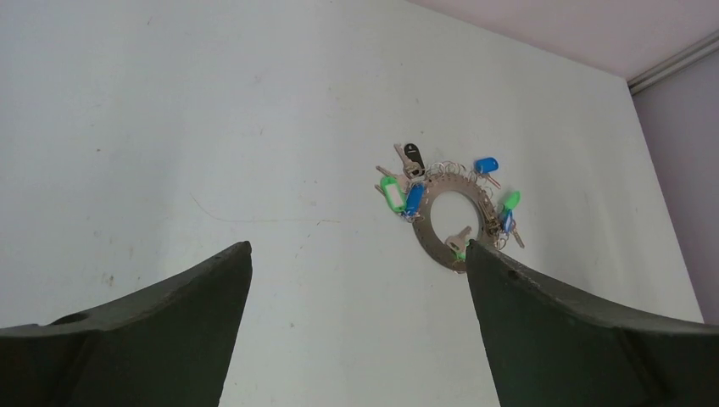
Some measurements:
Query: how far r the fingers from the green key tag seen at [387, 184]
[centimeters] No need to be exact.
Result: About 33 centimeters.
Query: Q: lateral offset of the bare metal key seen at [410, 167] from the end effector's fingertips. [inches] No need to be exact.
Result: 3 inches right or so.
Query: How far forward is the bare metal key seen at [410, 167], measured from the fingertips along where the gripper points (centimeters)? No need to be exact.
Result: Around 27 centimeters forward.
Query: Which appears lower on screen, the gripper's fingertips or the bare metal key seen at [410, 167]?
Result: In the image, the gripper's fingertips appear lower than the bare metal key seen at [410, 167].
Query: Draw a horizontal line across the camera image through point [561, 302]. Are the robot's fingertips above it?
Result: Yes.
